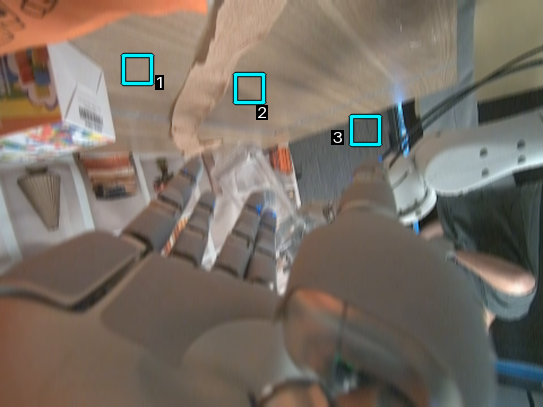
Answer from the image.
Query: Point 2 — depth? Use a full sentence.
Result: The photo places point 2 at a depth of 46.1 centimeters.
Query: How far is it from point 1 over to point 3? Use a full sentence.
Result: Point 3 lies at a distance from point 1 of about 193.4 centimeters.
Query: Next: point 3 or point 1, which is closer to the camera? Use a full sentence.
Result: Between point 3 and point 1, the one that comes first in depth is point 1.
